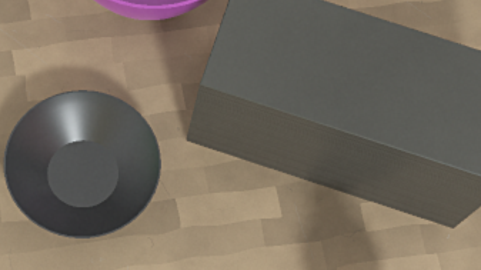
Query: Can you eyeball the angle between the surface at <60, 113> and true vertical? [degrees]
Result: 50
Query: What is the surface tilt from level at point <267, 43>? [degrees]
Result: 0
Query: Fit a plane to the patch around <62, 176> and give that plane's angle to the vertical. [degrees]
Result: 90
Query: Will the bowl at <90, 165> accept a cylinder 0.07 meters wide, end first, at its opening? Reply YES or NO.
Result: YES
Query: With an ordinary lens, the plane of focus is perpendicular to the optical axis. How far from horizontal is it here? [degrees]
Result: 23
